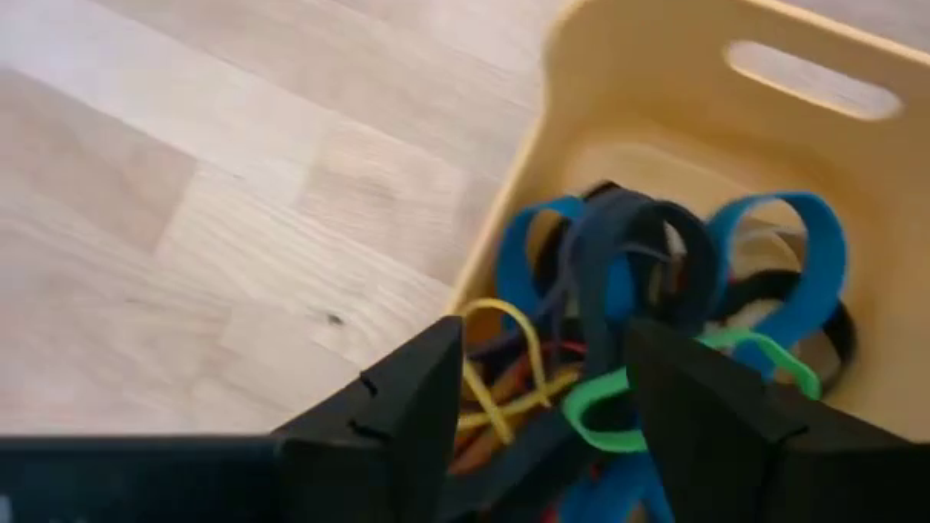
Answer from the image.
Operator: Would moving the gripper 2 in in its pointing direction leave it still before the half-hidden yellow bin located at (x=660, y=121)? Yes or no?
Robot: Yes
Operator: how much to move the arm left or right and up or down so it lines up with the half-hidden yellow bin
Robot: Roughly 2.0 in right and 1.4 in up.
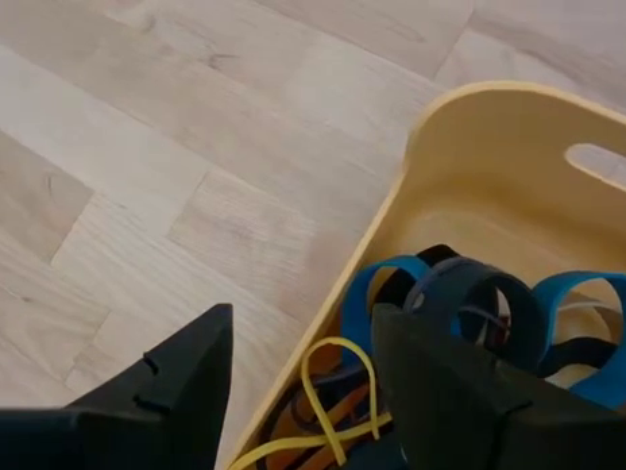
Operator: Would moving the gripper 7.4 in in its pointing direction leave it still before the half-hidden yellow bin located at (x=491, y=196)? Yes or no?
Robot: No
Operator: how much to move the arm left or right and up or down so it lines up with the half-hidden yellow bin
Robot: Roughly 3.6 in right and 0.4 in up.
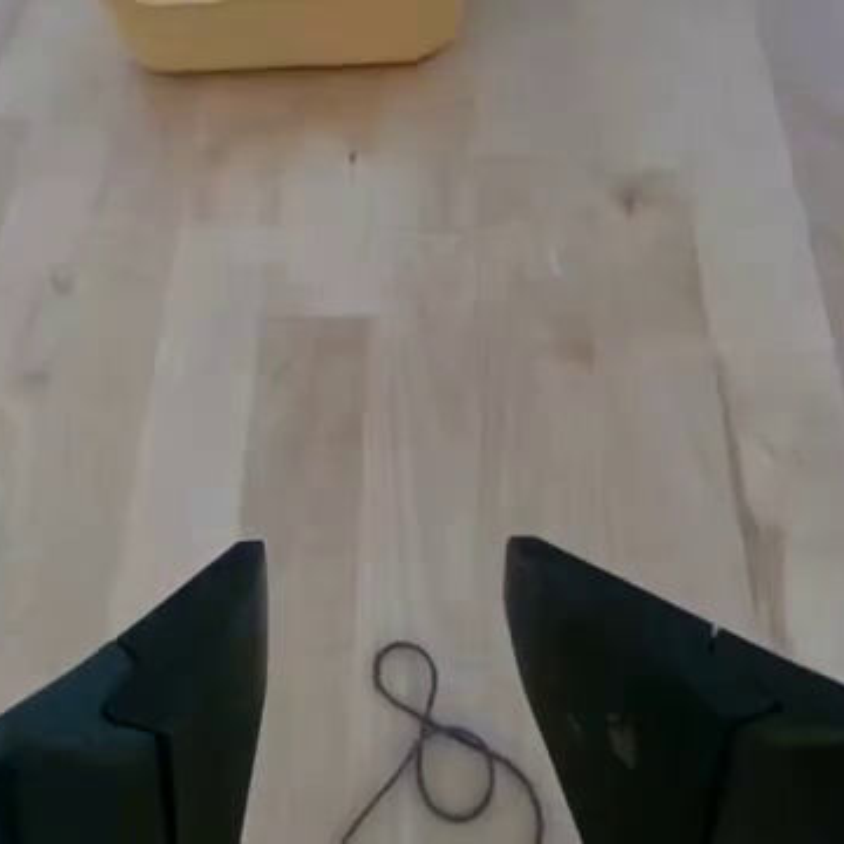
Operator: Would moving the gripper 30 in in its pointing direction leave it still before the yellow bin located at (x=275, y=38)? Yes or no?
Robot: No
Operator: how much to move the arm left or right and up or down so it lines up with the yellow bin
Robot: Roughly 1.1 in left and 4.3 in up.
